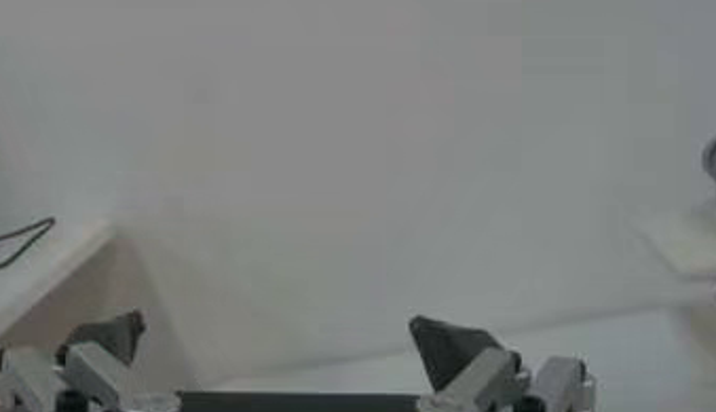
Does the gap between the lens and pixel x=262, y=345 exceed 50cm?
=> yes
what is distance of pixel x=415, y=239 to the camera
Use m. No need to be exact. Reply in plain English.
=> From the lens, pixel x=415, y=239 is about 0.72m away.
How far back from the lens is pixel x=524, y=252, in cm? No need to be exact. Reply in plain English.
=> The distance from the camera to pixel x=524, y=252 is 72cm.
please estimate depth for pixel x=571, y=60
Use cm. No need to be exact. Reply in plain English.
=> In camera coordinates, pixel x=571, y=60 has a depth of 67cm.
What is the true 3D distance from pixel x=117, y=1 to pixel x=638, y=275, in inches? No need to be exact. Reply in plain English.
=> The vector from pixel x=117, y=1 to pixel x=638, y=275 has a length of 23in.
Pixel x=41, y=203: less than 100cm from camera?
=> yes
